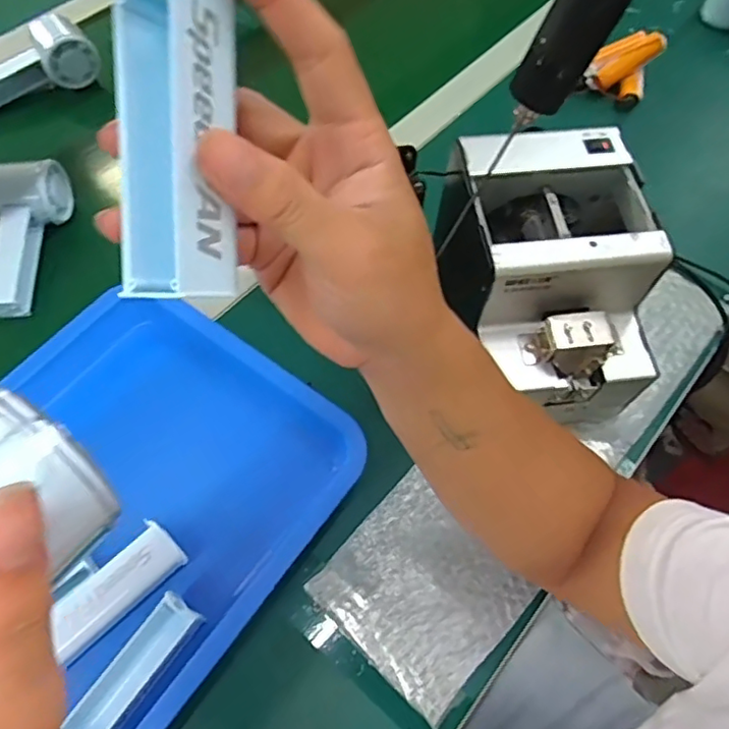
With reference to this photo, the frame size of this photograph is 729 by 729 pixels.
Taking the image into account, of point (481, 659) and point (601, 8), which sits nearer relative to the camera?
point (601, 8)

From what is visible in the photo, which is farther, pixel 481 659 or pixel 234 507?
pixel 234 507

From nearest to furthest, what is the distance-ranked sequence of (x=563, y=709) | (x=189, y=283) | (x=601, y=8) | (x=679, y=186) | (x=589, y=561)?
(x=189, y=283)
(x=601, y=8)
(x=589, y=561)
(x=563, y=709)
(x=679, y=186)

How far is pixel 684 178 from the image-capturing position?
35.99 inches

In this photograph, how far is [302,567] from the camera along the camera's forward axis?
1.417ft

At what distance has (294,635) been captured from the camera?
417 mm

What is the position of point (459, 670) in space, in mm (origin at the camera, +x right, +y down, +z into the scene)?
(64, 205, 406)

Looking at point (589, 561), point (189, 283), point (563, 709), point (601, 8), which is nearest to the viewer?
point (189, 283)

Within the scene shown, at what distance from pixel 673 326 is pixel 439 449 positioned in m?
0.341

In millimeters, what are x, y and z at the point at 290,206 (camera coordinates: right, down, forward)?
(-23, -50, 192)

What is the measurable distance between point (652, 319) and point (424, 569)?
1.013ft

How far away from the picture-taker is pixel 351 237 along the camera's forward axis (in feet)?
0.664

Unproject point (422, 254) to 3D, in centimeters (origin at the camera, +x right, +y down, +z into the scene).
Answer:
(2.2, -4.3, 23.5)

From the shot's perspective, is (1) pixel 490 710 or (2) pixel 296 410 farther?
(1) pixel 490 710

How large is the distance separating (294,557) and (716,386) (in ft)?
2.569

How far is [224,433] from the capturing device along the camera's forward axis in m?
0.486

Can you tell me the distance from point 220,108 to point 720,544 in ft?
0.977

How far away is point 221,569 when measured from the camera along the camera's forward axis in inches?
16.88

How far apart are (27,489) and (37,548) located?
16 mm

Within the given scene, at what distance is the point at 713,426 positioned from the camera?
3.515 feet

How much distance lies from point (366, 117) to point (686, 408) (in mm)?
1091

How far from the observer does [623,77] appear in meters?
0.677

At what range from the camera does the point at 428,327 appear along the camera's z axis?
247mm
